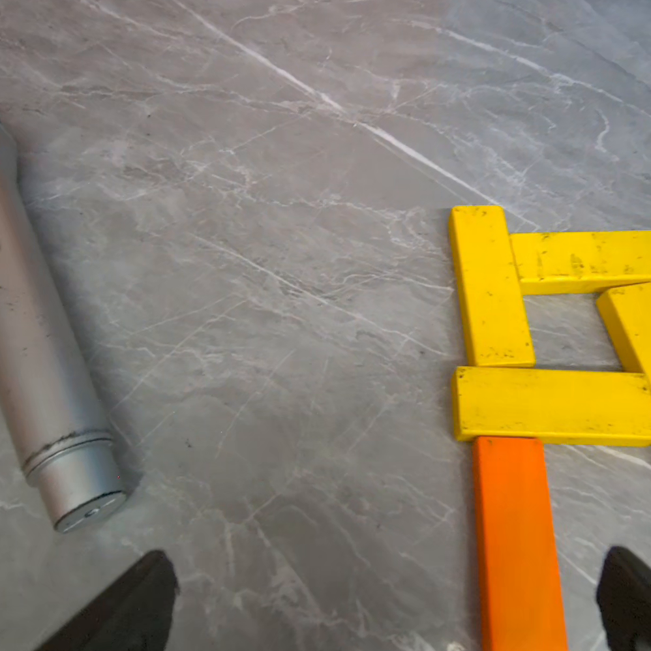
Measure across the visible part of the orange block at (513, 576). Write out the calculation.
Actual span ≈ 3.2 cm
Opposite edges: (478, 580), (560, 573)
Span in the image = √((560 − 478)² + (580 − 573)²) = 82 px
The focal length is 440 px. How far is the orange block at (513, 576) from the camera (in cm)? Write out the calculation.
Depth = focal length × actual span ÷ span in the image = 440 × 3.2 ÷ 82 = 17.2 cm
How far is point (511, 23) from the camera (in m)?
0.35
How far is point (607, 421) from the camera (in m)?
0.20
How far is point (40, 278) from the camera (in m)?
0.20
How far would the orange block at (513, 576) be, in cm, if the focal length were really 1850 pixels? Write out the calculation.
Depth = focal length × actual span ÷ span in the image = 1850 × 3.2 ÷ 82 = 72.2 cm
